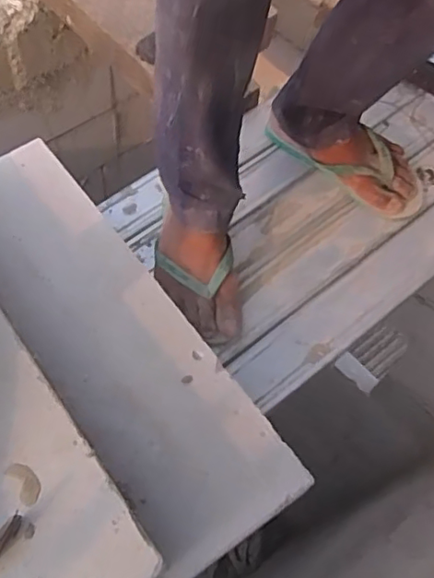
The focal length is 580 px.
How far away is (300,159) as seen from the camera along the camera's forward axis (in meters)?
0.94

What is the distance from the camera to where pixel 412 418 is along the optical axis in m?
1.87

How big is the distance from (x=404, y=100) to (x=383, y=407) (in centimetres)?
115.6

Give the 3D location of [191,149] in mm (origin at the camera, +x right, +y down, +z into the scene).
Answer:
(-33, -161, 675)

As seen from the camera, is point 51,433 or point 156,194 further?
point 156,194

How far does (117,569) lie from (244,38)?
51.1 cm

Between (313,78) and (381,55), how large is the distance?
0.09 metres

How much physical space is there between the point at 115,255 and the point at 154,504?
31.7 cm

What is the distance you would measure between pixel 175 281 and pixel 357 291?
0.24 metres

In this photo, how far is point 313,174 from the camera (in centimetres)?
92.0

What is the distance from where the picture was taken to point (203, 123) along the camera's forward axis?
0.64 m

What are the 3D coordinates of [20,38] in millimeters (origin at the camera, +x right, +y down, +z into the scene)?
(-389, -495, 1099)

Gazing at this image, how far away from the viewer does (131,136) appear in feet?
5.09

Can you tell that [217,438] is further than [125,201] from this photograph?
No

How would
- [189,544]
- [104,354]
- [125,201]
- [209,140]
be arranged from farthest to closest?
[125,201]
[104,354]
[209,140]
[189,544]

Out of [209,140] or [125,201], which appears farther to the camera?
[125,201]

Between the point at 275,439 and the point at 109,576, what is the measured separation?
227 millimetres

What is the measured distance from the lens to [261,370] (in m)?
0.76

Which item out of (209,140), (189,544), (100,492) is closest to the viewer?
(100,492)

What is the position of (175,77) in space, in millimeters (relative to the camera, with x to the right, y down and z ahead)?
(-46, -219, 600)

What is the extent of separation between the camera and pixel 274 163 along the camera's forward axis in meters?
0.95

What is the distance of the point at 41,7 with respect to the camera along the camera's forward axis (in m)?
1.09

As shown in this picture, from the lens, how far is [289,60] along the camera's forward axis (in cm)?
121.4
